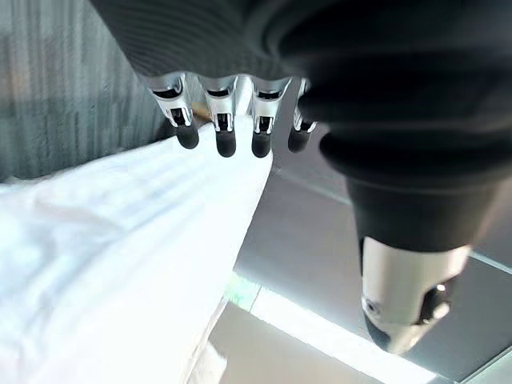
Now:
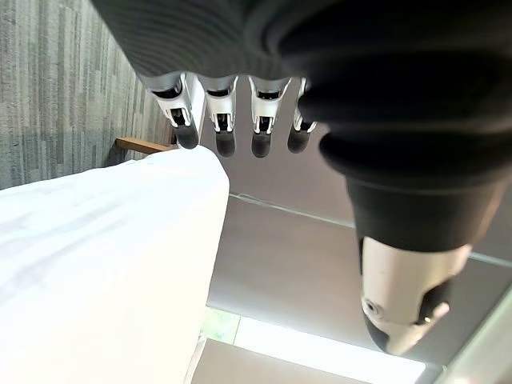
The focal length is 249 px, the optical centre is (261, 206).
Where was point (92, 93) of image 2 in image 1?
hidden
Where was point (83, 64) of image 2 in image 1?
hidden
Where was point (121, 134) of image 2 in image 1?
hidden
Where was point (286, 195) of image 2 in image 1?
[314, 172]
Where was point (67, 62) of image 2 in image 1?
hidden
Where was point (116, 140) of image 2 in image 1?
hidden
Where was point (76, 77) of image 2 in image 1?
hidden
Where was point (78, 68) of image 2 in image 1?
hidden
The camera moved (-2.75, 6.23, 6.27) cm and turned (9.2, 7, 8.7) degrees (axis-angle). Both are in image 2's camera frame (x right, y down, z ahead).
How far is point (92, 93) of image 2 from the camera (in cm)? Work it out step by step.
In image 1: hidden, so can't triangulate
Depth by eye ≈ 84.9 cm
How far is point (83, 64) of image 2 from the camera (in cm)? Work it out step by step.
In image 1: hidden, so can't triangulate
Depth by eye ≈ 78.2 cm
